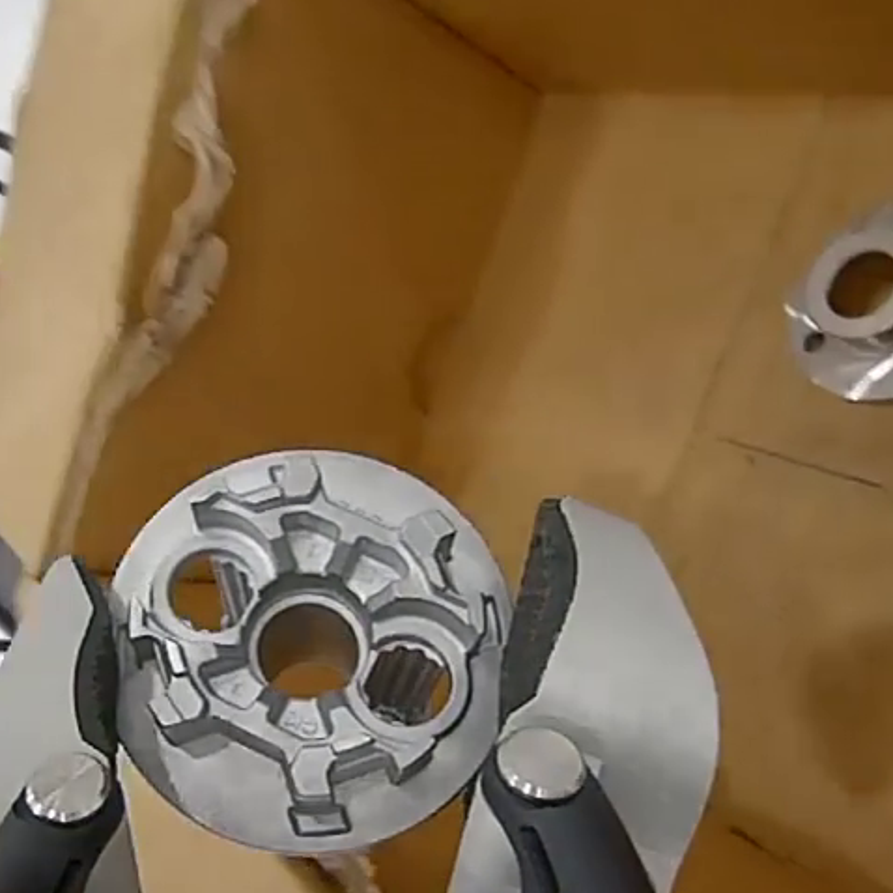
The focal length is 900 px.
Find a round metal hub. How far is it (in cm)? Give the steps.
Position in the image: (316, 615)
Opposite edges: (311, 453), (311, 852)
Size in pixels = 852 − 453 = 399 px
Real size ≈ 5.0 cm
Distance from the camera = focal length × real size / size in pixels = 900 × 5.0 / 399 = 11.3 cm
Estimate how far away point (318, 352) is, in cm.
32.6
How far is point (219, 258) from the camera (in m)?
0.287
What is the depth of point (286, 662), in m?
0.118
